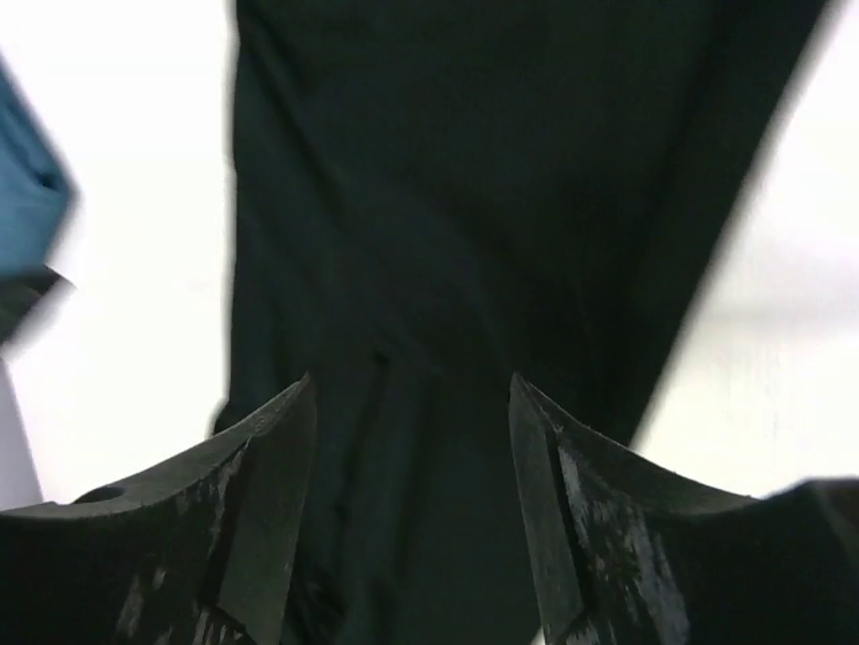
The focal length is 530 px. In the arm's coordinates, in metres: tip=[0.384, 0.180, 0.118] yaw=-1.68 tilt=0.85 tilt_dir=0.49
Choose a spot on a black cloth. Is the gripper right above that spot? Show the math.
Black cloth: at (470, 202)
Where the gripper would land: (534, 334)
Gap right in the picture ≈ -0.029 m
Gap up in the picture ≈ 0.055 m
Picture right, in the arm's axes = (cos(yaw), sin(yaw)) = (cos(-1.68), sin(-1.68)) = (-0.109, -0.994)
Picture up, in the arm's axes = (-sin(yaw), cos(yaw)) = (0.994, -0.109)
Move = gap right × picture right + gap up × picture up = -0.029 × (-0.109, -0.994) + 0.055 × (0.994, -0.109) = (0.058, 0.023) m
Target = tip + move = (0.384, 0.180) + (0.058, 0.023) = (0.442, 0.203) m
Distance to move = √(0.058² + 0.023²) = 0.062 m
Lined up (within 0.02 m)? 0.062 ≥ 0.02, so no
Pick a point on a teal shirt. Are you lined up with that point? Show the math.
Teal shirt: at (27, 202)
Where the gripper would land: (534, 334)
Gap right in the picture ≈ -0.432 m
Gap up in the picture ≈ 0.066 m
Picture right, in the arm's axes = (cos(yaw), sin(yaw)) = (cos(-1.68), sin(-1.68)) = (-0.109, -0.994)
Picture up, in the arm's axes = (-sin(yaw), cos(yaw)) = (0.994, -0.109)
Move = gap right × picture right + gap up × picture up = -0.432 × (-0.109, -0.994) + 0.066 × (0.994, -0.109) = (0.113, 0.422) m
Target = tip + move = (0.384, 0.180) + (0.113, 0.422) = (0.497, 0.602) m
Distance to move = √(0.113² + 0.422²) = 0.437 m
Lined up (within 0.02 m)? 0.437 ≥ 0.02, so no
